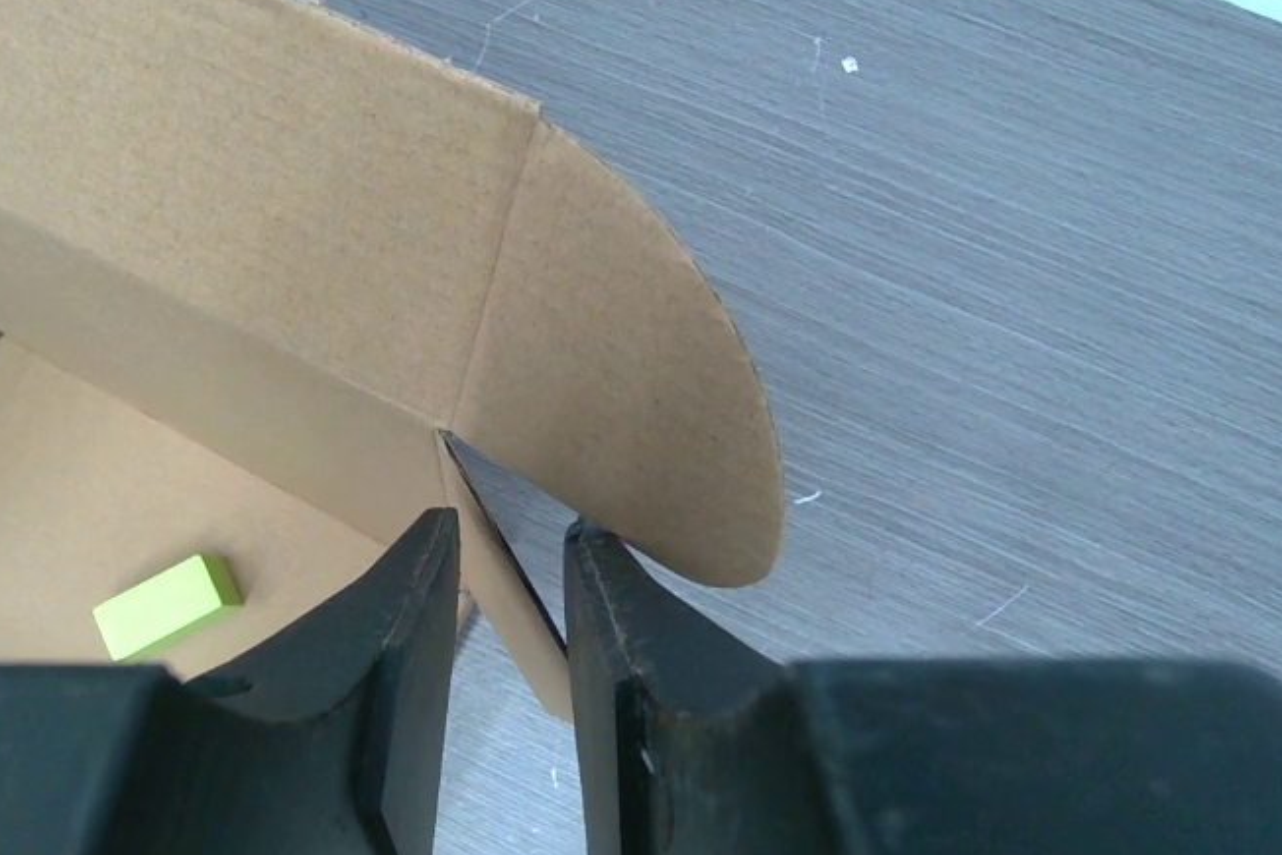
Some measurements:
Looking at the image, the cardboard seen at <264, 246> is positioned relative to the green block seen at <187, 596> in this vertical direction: up.
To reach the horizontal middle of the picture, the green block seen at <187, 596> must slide right.
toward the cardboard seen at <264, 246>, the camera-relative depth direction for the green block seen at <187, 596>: closer
